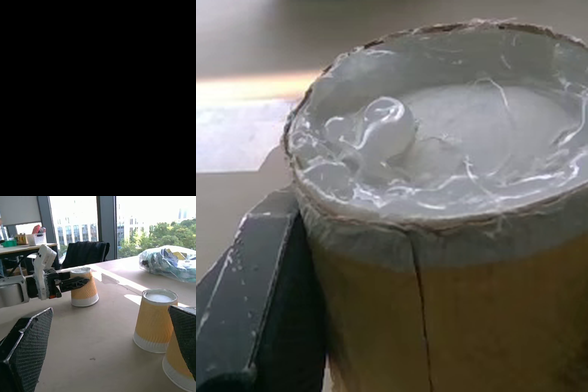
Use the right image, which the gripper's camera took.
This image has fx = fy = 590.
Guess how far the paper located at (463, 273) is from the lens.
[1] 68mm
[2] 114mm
[1]
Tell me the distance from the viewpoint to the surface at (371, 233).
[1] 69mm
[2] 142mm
[1]
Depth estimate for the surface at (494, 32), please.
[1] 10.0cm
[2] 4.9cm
[1]
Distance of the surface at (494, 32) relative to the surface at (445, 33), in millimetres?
9mm
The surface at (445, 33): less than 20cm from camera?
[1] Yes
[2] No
[1]
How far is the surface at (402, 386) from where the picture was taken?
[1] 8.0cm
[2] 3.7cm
[1]
